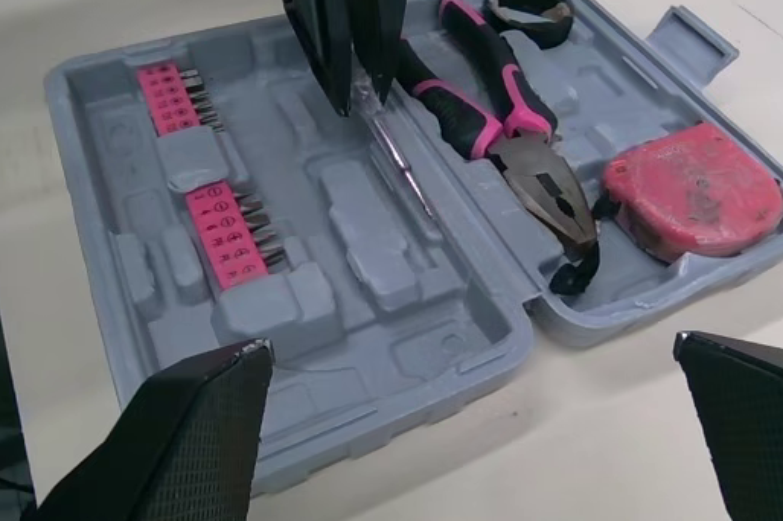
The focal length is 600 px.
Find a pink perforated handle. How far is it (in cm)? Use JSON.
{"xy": [233, 255], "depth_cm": 19.5}
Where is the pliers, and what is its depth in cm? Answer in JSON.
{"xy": [514, 136], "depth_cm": 24.1}
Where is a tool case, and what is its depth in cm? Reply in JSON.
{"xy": [399, 311], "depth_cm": 19.2}
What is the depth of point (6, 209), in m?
0.222
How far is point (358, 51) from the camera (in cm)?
22.5
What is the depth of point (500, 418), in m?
0.185
